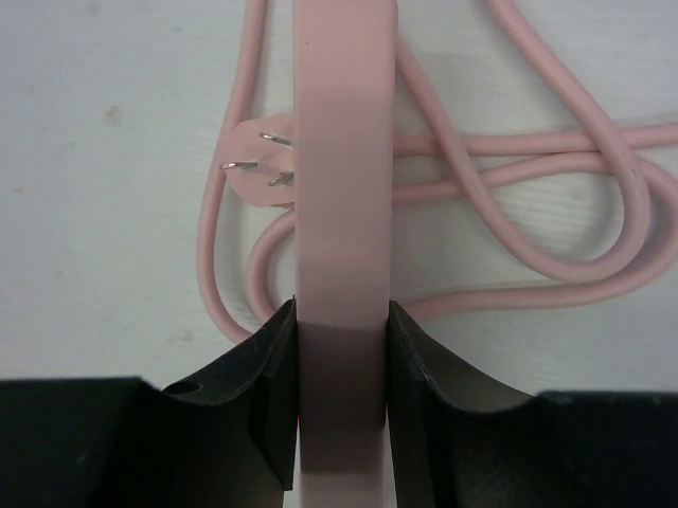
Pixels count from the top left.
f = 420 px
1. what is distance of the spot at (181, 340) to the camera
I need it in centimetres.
About 19.6 cm
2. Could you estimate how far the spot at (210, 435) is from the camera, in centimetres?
About 4.8 cm
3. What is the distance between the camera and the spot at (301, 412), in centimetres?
About 12.2 cm
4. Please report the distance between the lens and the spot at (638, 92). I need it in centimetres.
About 14.1 cm
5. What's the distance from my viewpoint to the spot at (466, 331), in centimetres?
About 16.5 cm
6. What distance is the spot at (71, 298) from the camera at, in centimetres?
About 20.7 cm
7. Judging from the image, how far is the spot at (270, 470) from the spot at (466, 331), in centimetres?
About 10.3 cm
